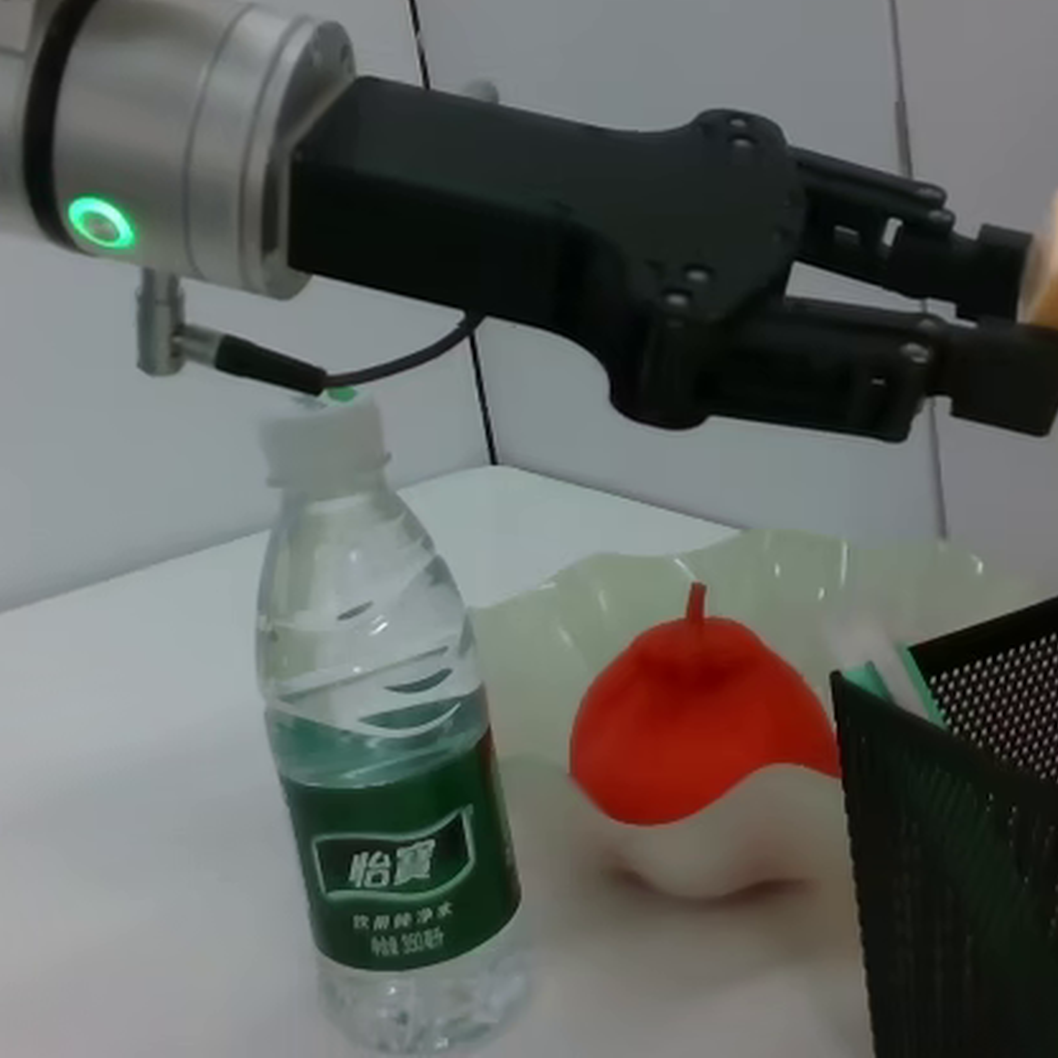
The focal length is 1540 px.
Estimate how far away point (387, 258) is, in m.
0.300
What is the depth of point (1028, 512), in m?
0.627
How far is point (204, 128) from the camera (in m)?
0.290
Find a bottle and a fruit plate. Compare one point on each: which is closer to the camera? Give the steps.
Bottle: at (364, 644), depth ~ 39.2 cm
Fruit plate: at (545, 639), depth ~ 58.8 cm
Comparison: 39.2 < 58.8
Closer: bottle
